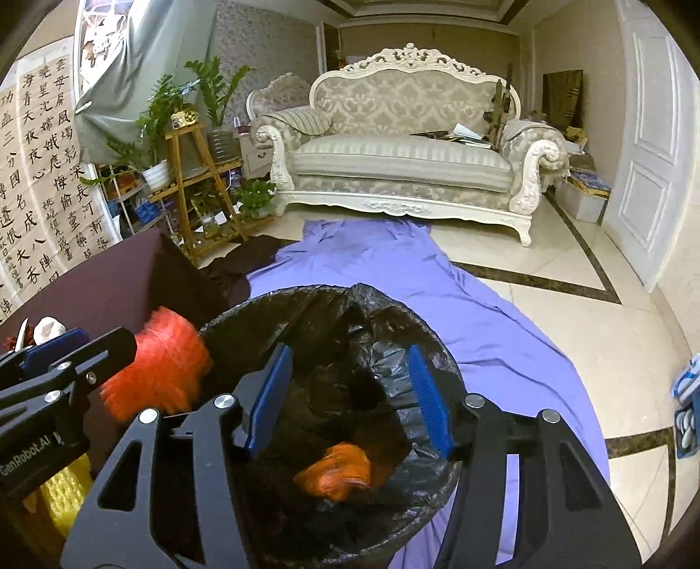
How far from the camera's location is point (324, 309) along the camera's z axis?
301 millimetres

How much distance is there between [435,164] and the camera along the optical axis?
4.019 ft

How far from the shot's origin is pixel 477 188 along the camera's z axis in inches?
48.89

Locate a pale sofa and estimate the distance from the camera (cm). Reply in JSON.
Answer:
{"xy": [403, 162], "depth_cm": 127.5}

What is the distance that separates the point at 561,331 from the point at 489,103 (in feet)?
5.007

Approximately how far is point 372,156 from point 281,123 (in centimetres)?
60.9

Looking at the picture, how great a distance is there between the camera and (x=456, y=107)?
1.469 metres

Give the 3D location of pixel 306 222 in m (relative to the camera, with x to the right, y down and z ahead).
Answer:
(-0.276, -0.384, 1.641)

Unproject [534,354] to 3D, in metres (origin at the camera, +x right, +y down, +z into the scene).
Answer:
(0.662, 0.254, 0.789)

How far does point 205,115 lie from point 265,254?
2.851 ft

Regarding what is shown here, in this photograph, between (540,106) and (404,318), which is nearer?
(404,318)

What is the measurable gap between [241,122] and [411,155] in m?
2.284

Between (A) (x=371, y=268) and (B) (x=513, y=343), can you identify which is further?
(A) (x=371, y=268)

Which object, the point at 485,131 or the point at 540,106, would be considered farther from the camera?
the point at 540,106

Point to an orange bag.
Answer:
(335, 471)

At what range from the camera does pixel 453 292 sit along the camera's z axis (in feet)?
3.503

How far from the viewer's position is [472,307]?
3.249ft

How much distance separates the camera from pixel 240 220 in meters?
1.523

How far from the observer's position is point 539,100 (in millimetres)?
2552
